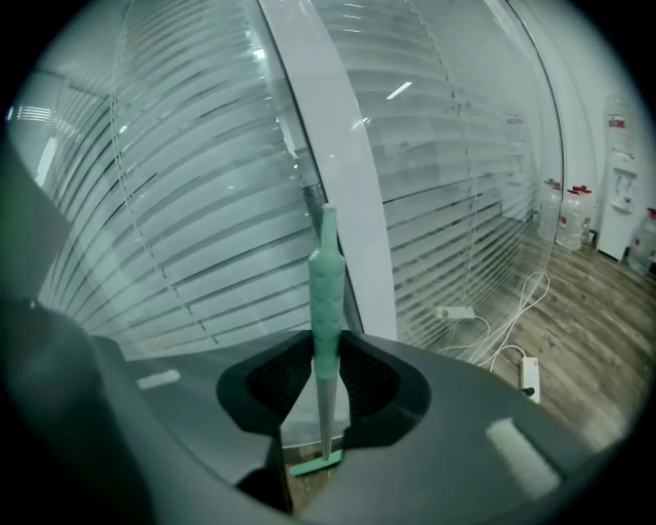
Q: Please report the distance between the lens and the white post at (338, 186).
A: ~83 mm
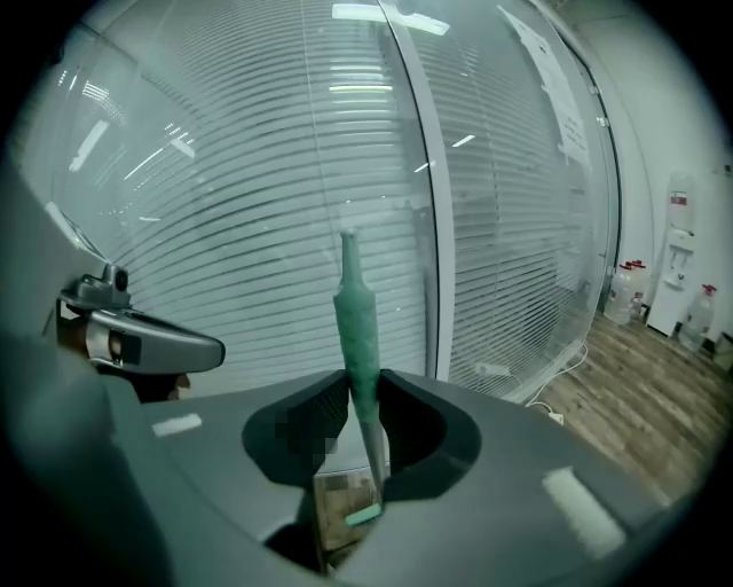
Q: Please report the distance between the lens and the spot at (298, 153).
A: ~218 mm
